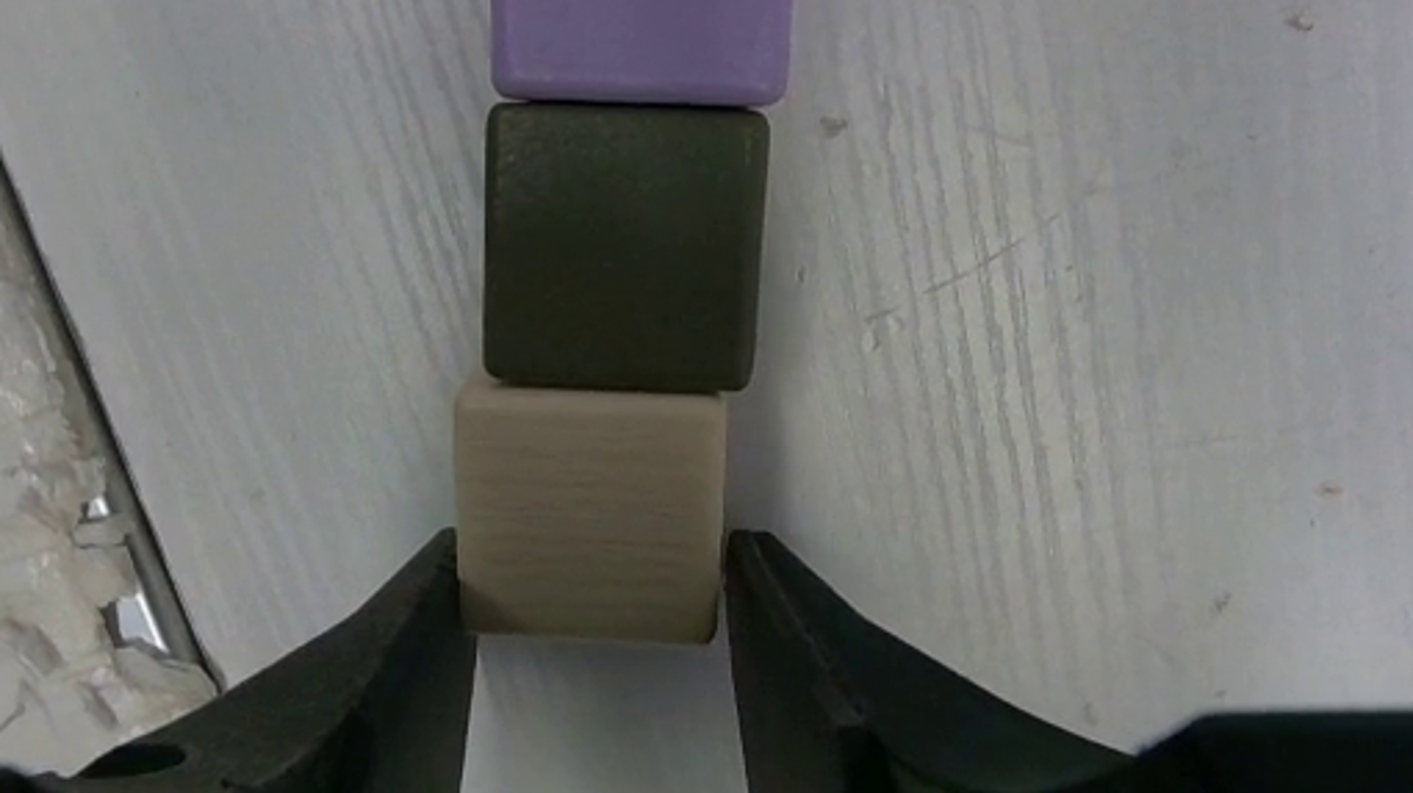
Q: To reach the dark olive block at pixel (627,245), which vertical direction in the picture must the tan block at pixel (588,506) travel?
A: up
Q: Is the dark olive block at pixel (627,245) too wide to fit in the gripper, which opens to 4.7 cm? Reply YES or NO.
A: NO
